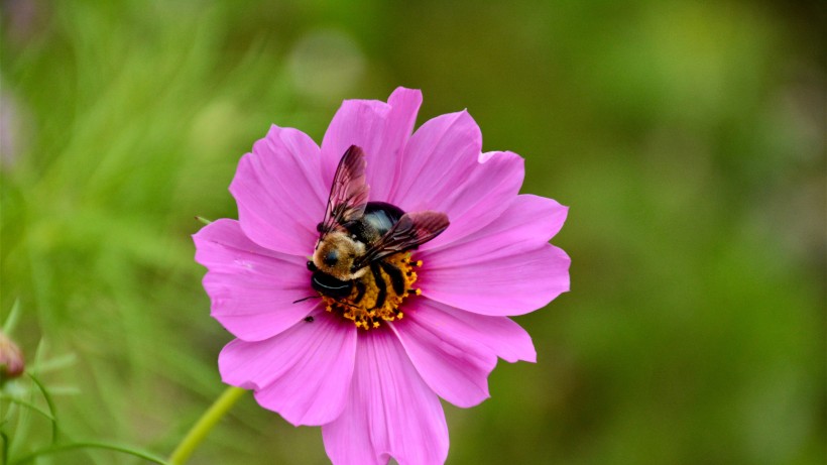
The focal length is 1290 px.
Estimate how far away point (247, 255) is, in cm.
23.0
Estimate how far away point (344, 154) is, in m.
0.232
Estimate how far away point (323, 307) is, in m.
0.246
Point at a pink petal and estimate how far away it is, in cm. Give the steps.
Location: (496, 279)
Opposite edges: (418, 283), (567, 275)
Size in the image = √((567 − 418)² + (283 − 275)²) = 149 px
True size ≈ 2.8 cm
Distance from the camera = focal length × true size ÷ size in the image = 1290 × 2.8 ÷ 149 = 24.2 cm
